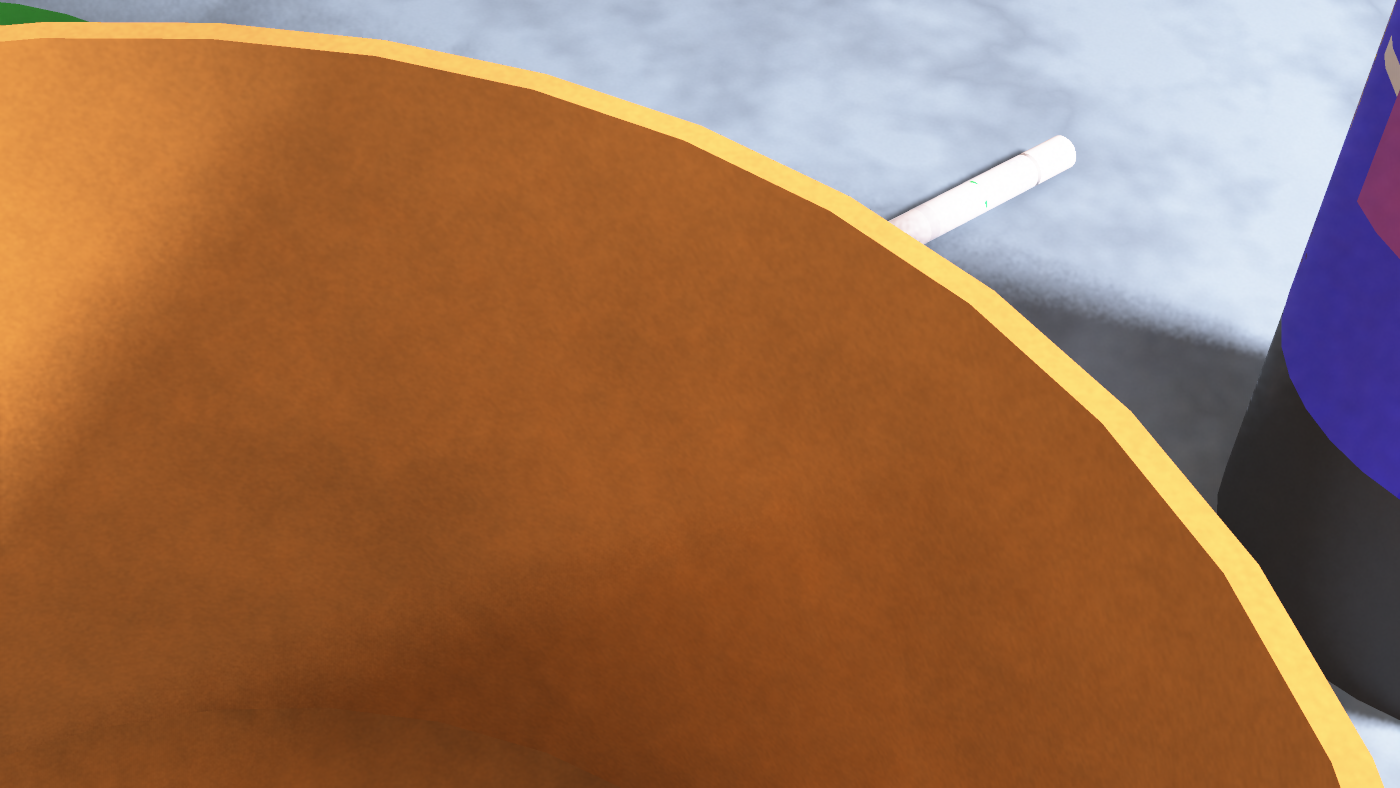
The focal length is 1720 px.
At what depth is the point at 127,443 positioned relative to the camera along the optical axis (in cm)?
21.2

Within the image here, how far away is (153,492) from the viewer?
0.218m

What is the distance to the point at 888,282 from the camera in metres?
0.157

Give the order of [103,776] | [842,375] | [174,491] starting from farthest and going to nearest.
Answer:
[103,776] > [174,491] > [842,375]

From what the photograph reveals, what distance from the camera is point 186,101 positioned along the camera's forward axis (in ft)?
0.589

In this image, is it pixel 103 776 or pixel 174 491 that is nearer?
pixel 174 491

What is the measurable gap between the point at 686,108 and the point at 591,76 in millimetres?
23

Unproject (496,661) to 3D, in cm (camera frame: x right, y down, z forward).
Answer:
(-2.8, 3.6, 23.5)

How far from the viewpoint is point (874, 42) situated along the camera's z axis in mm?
389

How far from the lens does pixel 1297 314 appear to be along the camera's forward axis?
0.832 feet

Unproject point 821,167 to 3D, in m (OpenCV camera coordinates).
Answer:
(0.025, -0.047, 0.354)

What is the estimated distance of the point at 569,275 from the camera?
0.604ft

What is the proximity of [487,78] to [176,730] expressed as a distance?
0.399ft

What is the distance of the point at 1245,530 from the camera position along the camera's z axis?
27.4 cm

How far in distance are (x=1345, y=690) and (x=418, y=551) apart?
0.470 feet

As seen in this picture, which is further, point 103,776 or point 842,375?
point 103,776

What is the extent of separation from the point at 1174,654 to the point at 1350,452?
11.9cm

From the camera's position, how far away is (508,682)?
0.237m

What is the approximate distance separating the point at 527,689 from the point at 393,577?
2.5cm

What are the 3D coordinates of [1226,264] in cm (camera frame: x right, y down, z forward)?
(10.3, -2.5, 33.7)

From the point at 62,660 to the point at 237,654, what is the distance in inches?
0.91

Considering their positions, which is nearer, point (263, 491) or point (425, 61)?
point (425, 61)

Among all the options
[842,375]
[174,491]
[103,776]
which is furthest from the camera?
[103,776]
